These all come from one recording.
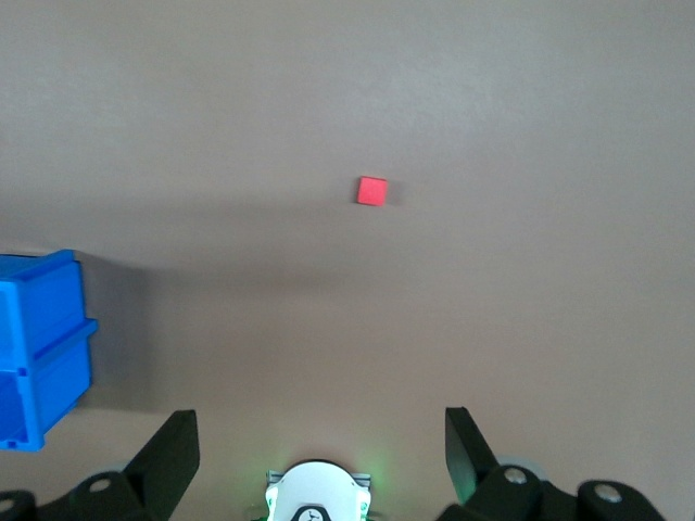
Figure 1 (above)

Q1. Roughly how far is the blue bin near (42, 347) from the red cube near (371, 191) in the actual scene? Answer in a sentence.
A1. The direct distance between the blue bin near (42, 347) and the red cube near (371, 191) works out to 50.7 cm.

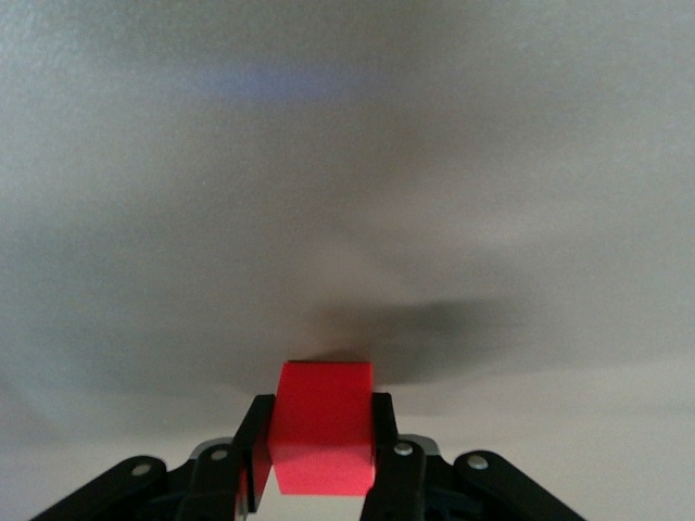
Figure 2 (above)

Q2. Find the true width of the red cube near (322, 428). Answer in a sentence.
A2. Edge to edge, the red cube near (322, 428) spans 3.4 cm.

